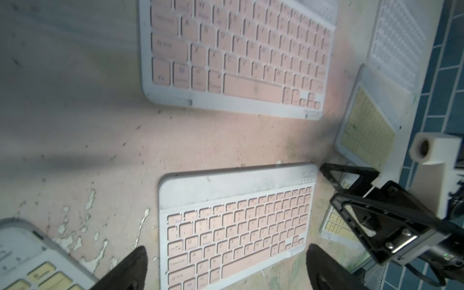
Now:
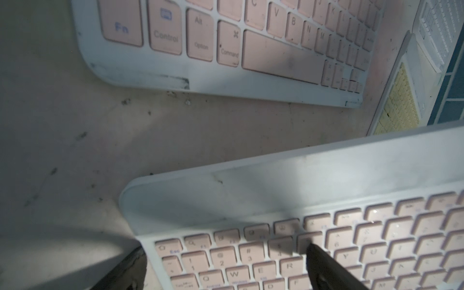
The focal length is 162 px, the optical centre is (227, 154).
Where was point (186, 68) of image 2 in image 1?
[191, 95]
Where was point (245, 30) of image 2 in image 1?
[224, 74]
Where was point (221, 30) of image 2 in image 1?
[210, 75]
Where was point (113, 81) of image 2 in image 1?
[155, 102]
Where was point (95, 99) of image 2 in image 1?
[146, 110]
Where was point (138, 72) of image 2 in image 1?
[166, 97]
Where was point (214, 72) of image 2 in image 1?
[206, 97]
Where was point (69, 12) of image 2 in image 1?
[140, 73]
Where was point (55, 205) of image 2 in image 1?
[122, 162]
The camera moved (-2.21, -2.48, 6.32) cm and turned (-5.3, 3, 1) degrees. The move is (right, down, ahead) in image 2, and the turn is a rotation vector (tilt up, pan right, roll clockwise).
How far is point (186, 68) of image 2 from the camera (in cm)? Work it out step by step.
In image 1: (191, 95)
Lens distortion: small, but non-square pixels can throw off triangulation
Estimated depth ≈ 7.9 cm
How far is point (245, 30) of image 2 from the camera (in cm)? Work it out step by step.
In image 1: (224, 74)
Lens distortion: small, but non-square pixels can throw off triangulation
Estimated depth ≈ 9.0 cm
